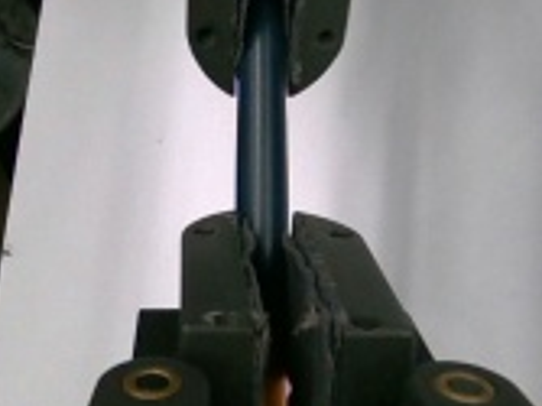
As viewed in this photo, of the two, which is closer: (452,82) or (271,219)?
(271,219)

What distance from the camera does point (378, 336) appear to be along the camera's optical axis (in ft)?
0.243

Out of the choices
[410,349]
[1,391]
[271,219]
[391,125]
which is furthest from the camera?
[391,125]

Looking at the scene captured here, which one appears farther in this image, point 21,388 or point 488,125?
point 488,125

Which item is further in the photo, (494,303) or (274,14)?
(494,303)

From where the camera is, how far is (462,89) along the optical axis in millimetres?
225

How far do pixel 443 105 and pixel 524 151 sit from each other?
1.07 inches

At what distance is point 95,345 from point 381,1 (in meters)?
0.140

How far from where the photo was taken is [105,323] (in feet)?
0.670

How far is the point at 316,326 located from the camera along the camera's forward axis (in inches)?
3.20

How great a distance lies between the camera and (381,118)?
0.728 feet

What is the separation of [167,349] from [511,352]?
0.150 m

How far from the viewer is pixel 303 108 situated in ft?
0.729

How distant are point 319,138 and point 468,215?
0.049 metres

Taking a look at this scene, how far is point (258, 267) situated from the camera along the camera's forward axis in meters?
0.096

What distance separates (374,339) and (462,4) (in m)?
0.182

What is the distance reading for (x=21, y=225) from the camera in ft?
0.691

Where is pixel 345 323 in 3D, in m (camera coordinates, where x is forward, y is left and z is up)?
(0.076, -0.008, -0.013)

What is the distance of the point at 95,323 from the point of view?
0.669 ft

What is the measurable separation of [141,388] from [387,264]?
0.148 meters

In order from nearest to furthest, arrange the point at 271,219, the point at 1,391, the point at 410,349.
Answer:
the point at 410,349
the point at 271,219
the point at 1,391

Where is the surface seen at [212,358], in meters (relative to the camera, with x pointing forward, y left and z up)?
(0.075, 0.006, -0.017)

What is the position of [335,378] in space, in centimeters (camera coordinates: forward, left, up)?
(7.5, -0.7, -1.8)
